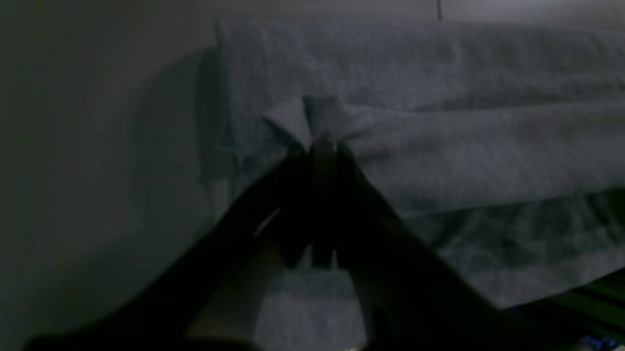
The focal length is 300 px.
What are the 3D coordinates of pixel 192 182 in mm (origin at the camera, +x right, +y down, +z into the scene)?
(-61, 3, 151)

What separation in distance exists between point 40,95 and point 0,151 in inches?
1.22

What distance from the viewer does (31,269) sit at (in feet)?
0.451

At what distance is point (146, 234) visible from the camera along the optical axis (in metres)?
0.148

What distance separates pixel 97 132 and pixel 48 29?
52mm

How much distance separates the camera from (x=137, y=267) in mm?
149

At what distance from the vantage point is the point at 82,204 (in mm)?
141

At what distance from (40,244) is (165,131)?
77 millimetres

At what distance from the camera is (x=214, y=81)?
0.153 meters

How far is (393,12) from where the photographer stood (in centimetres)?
17.7

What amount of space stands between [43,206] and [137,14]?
10.1cm

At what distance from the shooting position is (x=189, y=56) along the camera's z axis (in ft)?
0.492

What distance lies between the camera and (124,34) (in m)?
0.143

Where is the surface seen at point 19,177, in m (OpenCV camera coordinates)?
(-0.134, 0.001, 0.135)
